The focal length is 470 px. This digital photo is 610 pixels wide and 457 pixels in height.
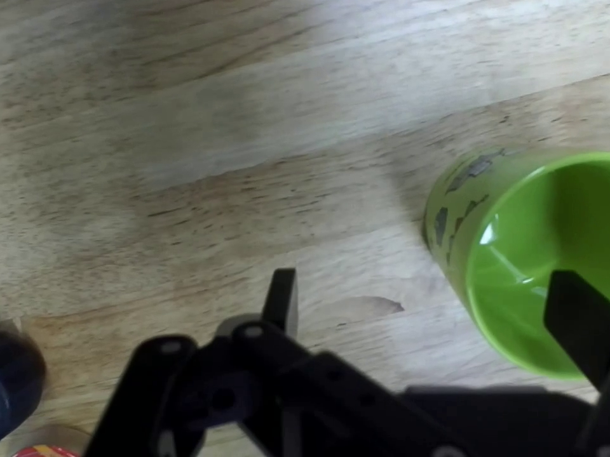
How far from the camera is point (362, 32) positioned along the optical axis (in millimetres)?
237

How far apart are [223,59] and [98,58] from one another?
0.065 m

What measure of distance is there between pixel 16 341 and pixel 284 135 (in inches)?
7.84

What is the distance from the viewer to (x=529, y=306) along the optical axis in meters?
0.223

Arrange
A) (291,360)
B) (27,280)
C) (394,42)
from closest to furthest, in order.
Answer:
(291,360), (394,42), (27,280)

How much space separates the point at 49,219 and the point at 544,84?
0.279m

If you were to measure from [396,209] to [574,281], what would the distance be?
12.3 centimetres

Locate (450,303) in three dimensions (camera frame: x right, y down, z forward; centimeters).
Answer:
(8.4, 4.4, 26.4)

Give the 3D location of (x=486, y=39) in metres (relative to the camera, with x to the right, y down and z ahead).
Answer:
(0.092, -0.097, 0.232)

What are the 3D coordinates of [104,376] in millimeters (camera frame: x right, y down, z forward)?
(-121, 90, 293)

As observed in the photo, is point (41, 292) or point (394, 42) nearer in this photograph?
point (394, 42)

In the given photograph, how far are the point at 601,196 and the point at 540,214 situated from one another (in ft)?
0.129

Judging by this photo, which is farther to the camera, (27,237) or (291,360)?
(27,237)

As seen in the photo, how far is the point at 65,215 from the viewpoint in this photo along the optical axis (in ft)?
0.893

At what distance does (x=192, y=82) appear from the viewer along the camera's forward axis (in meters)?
0.250

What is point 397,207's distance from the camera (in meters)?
0.254

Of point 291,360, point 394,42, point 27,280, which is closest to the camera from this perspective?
point 291,360

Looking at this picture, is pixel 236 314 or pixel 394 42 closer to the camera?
pixel 394 42

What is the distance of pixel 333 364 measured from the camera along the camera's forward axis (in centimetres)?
9.5

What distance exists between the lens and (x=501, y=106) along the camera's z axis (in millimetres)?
238

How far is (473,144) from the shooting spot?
244 mm

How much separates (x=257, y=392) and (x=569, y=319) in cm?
9.8

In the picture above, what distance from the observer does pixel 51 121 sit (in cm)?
26.1
